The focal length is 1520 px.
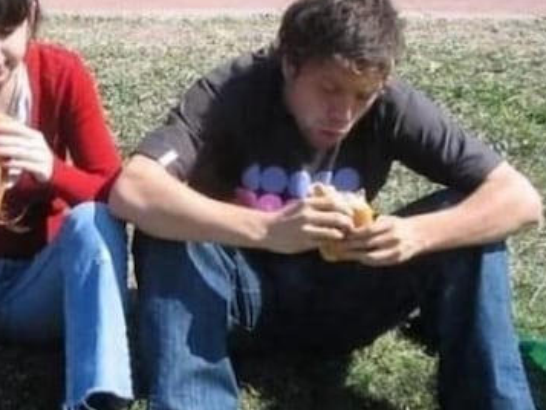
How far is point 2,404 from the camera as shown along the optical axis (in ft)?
11.0

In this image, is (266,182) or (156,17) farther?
(156,17)

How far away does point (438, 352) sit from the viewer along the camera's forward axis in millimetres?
3343

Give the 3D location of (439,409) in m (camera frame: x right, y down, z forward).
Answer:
(0.34, 0.42, 3.16)

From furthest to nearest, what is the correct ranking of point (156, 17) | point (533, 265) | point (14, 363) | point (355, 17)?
point (156, 17)
point (533, 265)
point (14, 363)
point (355, 17)

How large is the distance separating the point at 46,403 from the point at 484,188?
3.55 feet

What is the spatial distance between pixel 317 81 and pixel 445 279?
49 centimetres

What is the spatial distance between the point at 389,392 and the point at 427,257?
55 centimetres

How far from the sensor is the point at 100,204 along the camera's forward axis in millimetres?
3093

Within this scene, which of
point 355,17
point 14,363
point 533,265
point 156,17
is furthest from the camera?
point 156,17

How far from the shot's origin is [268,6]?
999 centimetres

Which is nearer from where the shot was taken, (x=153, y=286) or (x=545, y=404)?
(x=153, y=286)

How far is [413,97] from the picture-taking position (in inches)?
124

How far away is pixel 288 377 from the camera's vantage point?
3543 mm

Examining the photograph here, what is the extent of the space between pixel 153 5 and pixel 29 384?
6.71 meters

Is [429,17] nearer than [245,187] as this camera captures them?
No

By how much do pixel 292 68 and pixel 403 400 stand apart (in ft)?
3.02

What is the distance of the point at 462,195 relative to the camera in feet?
10.2

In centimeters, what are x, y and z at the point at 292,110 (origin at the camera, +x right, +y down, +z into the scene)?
(4, -19, 311)

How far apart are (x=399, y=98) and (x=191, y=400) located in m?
0.75

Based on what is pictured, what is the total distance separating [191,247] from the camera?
9.79 feet

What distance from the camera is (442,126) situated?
314 centimetres

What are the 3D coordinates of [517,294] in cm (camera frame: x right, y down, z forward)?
(67, 25, 421)
